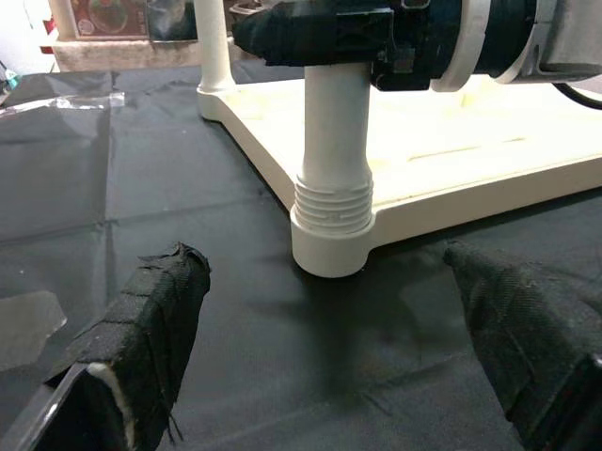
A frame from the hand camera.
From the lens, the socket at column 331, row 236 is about 242mm away.
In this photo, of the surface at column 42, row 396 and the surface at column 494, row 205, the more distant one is the surface at column 494, row 205.
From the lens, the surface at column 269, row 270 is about 267mm away.
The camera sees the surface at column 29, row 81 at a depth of 670mm.
